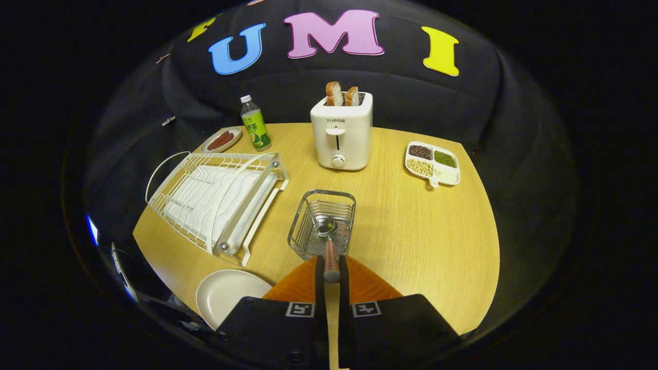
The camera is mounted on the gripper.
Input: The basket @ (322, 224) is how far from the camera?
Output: About 10.7 inches
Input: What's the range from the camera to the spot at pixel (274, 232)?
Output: About 11.4 inches
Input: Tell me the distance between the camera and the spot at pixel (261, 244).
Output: About 10.8 inches
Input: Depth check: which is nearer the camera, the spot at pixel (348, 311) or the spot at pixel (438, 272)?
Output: The spot at pixel (348, 311)
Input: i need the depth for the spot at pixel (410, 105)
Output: About 20.3 inches
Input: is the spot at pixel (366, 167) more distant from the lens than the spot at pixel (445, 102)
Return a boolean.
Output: False
